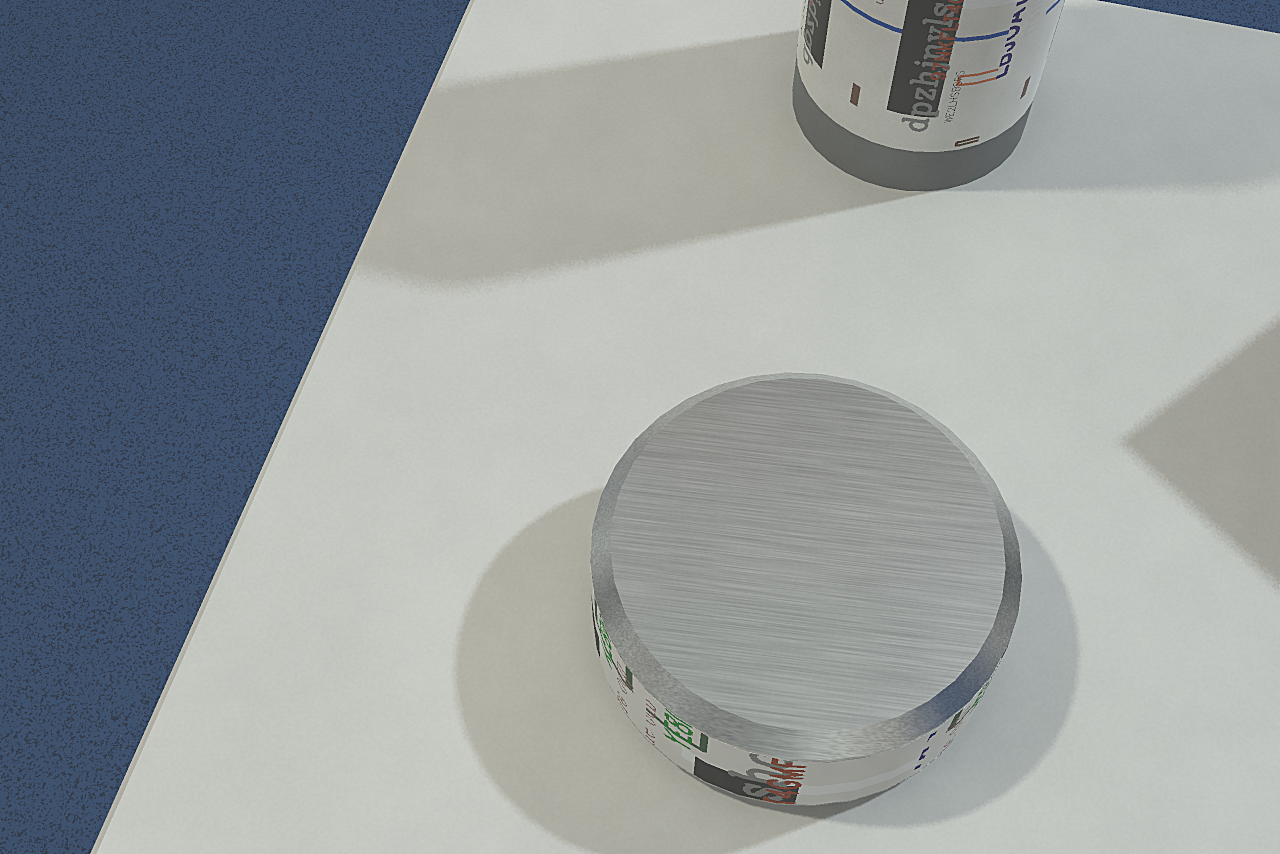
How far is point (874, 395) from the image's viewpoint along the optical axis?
1.064 ft

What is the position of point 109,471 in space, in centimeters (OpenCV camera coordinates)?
(-45.1, 3.8, 133.4)

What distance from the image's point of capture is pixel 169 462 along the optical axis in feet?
4.393

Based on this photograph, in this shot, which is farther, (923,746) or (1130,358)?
(1130,358)

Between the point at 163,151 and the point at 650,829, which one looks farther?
the point at 163,151

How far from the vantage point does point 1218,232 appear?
39.1 centimetres

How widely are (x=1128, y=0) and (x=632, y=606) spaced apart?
1503 millimetres

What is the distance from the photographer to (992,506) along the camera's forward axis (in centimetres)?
31.1

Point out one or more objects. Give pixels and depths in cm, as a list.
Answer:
- can (801, 587): 30.1 cm

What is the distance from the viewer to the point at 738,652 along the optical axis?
0.966 ft

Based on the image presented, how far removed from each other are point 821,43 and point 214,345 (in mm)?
1109

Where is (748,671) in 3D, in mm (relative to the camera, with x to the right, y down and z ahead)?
(20, 46, 292)

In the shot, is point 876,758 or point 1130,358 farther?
point 1130,358

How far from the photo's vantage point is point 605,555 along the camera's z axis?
30.6cm

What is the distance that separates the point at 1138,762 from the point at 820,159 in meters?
0.169

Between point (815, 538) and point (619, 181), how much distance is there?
131mm

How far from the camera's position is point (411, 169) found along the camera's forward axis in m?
0.401

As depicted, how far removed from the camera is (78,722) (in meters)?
1.218
